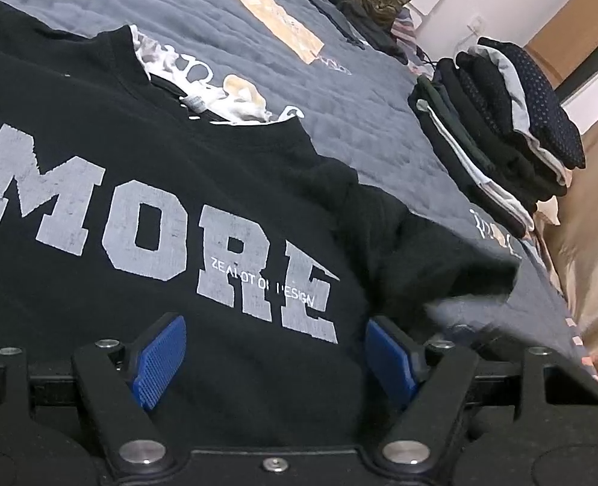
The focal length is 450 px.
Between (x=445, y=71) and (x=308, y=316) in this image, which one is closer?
(x=308, y=316)

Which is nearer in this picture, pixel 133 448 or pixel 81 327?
pixel 133 448

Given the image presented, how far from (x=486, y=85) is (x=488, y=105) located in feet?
0.16

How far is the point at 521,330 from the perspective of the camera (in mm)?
590

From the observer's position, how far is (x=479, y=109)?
2.790 ft

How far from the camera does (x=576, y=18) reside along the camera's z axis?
1576 millimetres

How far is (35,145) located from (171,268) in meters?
0.12

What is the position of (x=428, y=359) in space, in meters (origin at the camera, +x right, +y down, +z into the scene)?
(0.030, 0.027, 0.100)

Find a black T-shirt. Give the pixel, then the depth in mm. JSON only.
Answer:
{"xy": [35, 129], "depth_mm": 248}

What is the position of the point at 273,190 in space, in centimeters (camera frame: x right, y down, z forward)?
(-2.2, -4.5, 38.0)

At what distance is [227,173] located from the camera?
1.156ft

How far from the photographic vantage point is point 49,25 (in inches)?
12.79

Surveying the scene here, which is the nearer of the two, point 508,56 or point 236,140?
point 236,140

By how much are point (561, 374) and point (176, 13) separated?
1.836 feet

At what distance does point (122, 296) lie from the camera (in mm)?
230

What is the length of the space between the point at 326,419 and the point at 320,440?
17 millimetres

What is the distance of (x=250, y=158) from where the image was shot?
38.5cm

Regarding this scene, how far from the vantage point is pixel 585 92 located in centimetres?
160.0
